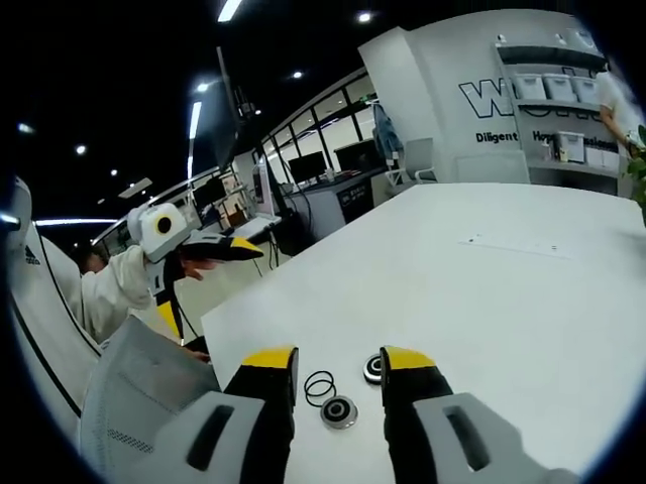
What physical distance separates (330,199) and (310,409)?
2.16 meters

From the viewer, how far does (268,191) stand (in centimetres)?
74.2

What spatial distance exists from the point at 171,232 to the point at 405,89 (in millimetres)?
2641

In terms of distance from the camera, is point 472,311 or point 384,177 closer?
point 472,311

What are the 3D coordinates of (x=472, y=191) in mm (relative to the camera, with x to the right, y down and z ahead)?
(584, -238, 736)

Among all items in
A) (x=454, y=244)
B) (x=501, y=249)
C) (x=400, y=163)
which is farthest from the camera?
(x=400, y=163)

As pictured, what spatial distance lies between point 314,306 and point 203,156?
5281mm

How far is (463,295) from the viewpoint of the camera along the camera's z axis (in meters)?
0.30

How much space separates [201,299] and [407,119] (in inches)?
135.23

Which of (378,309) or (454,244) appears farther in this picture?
(454,244)

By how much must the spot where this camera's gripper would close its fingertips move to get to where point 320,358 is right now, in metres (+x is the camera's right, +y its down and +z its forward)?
(-0.024, 0.107, 0.169)

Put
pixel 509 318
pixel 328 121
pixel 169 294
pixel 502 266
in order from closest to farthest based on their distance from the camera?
pixel 169 294
pixel 509 318
pixel 502 266
pixel 328 121

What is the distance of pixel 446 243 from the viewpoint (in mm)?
468

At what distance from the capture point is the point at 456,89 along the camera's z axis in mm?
1541

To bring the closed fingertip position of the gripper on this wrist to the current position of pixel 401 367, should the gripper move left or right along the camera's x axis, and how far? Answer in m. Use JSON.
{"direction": "right", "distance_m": 0.023}

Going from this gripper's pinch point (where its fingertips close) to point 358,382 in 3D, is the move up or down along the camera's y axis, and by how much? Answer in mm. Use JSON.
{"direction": "down", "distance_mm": 113}

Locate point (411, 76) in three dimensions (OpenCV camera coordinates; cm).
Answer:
(88.2, -194.5, 171.5)

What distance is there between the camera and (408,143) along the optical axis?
212.9 cm

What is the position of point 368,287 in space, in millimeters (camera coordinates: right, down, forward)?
(71, 81, 420)

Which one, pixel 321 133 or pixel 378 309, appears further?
pixel 321 133

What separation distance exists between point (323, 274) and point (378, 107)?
234.8 cm

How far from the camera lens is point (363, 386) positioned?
229 millimetres

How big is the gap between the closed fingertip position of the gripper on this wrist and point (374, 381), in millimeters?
145

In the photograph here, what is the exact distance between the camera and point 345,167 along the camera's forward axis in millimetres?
3480

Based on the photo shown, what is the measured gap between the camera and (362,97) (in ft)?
9.74

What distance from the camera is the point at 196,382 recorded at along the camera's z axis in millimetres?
246

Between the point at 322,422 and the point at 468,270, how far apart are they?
1.175 ft
